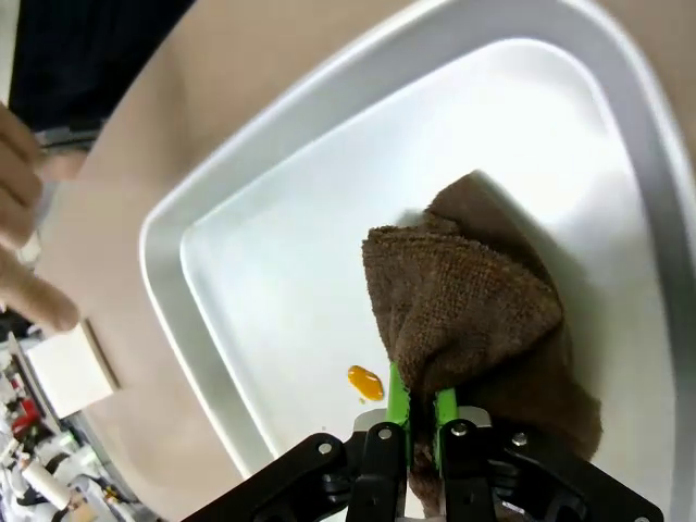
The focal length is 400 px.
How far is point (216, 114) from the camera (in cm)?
20.1
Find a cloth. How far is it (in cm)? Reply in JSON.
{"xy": [468, 306], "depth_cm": 11.5}
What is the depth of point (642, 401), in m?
0.123
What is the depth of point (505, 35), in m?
0.112
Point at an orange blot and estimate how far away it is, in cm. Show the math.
Position in the image: (367, 381)
Edge pixels: (352, 365), (381, 401)
Size in pixels = sqrt((381 - 352)^2 + (401 - 365)^2) = 46 px
True size: about 2.4 cm
Distance from the camera = focal length * true size / size in pixels = 400 * 2.4 / 46 = 20.9 cm
